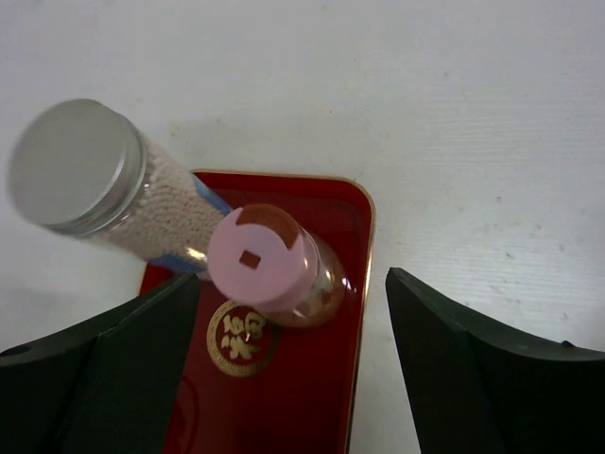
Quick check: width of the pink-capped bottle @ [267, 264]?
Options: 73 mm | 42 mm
42 mm
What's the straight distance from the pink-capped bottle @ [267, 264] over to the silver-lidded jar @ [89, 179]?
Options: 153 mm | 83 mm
83 mm
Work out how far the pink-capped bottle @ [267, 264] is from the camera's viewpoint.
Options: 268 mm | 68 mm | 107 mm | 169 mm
169 mm
